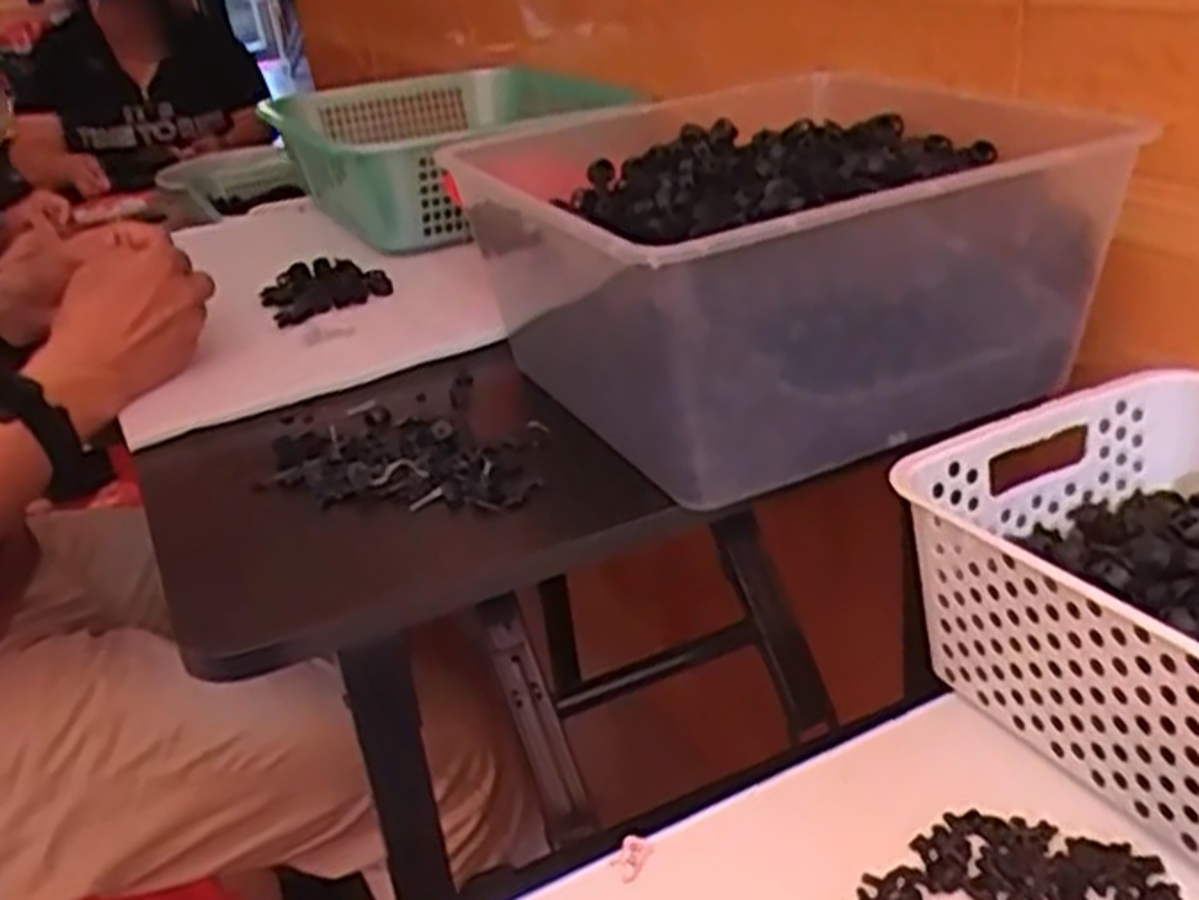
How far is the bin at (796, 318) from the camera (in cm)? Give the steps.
Edge pixels: (482, 256), (1154, 135)
True span ≈ 40.9 cm
Span in the image = √((1154 - 482)² + (256 - 135)²) = 683 px
Focal length ≈ 1150 px
Distance from the camera = focal length · true span / span in the image = 1150 · 40.9 / 683 = 68.9 cm
